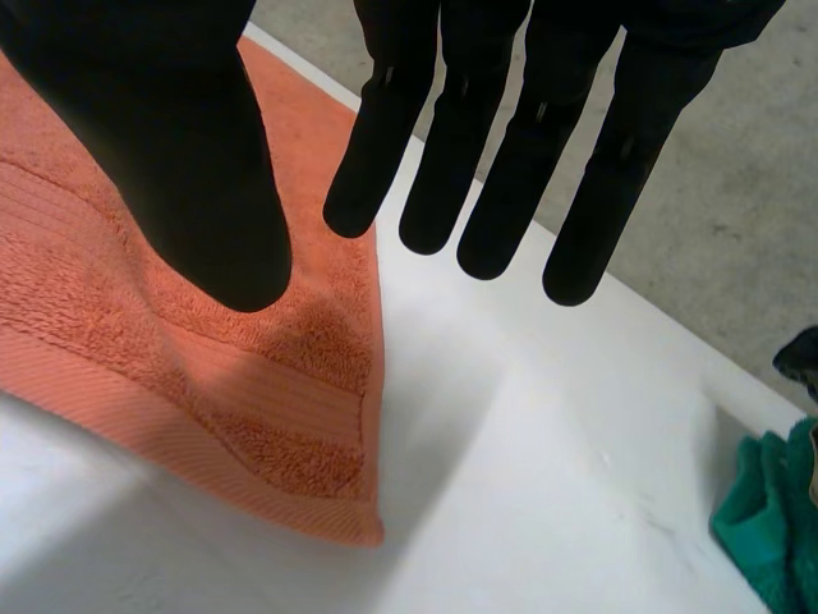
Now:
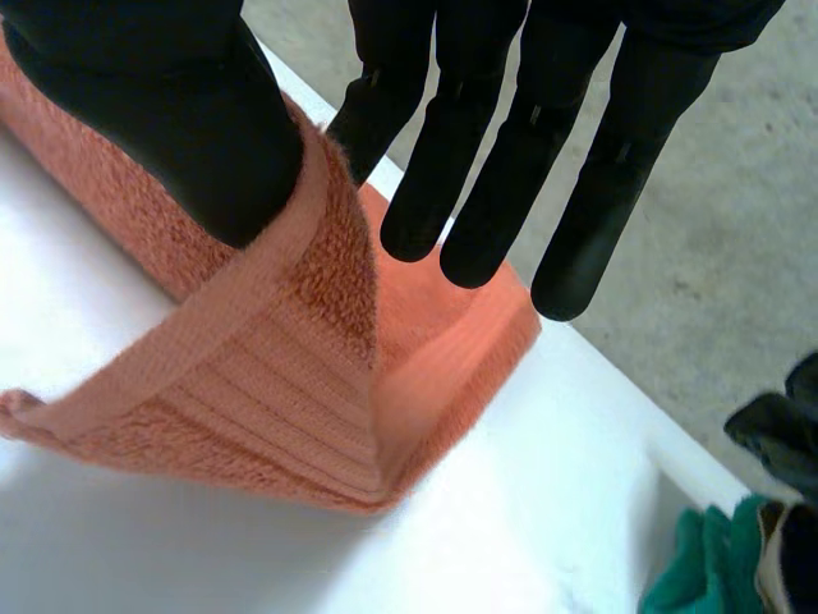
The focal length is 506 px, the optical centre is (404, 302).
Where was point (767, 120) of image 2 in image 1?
[795, 56]
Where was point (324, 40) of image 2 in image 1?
[345, 36]
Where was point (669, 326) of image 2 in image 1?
[712, 268]
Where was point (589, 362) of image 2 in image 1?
[638, 312]
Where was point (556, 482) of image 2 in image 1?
[626, 427]
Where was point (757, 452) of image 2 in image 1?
[803, 383]
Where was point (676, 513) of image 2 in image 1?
[736, 441]
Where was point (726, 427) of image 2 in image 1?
[775, 362]
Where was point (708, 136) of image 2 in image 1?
[735, 79]
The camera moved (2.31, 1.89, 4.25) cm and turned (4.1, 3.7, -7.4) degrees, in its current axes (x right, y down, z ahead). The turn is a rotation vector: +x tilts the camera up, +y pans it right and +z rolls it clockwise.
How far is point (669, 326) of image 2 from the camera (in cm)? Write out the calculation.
Match in image 1: (712, 268)
Lens distortion: small
Corrected for the turn = (712, 268) rotated by (-4.1, -3.7, 7.4) degrees = (668, 341)
Parallax in y = 341 - 326 = 15 px
Pixels from centre = 341 - 302 = 39 px
Depth = (focal length · move down - pixels from centre · move ahead) / parallax = (506 · 1.89 - 39 · 4.25) / 15 = (956.34 - 165.75) / 15 = 790.59 / 15 = 52.7 cm
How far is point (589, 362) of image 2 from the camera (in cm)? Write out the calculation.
Match in image 1: (638, 312)
Lens distortion: small
Corrected for the turn = (638, 312) rotated by (-4.1, -3.7, 7.4) degrees = (595, 375)
Parallax in y = 375 - 362 = 13 px
Pixels from centre = 375 - 302 = 73 px
Depth = (focal length · move down - pixels from centre · move ahead) / parallax = (506 · 1.89 - 73 · 4.25) / 13 = (956.34 - 310.25) / 13 = 646.09 / 13 = 49.7 cm
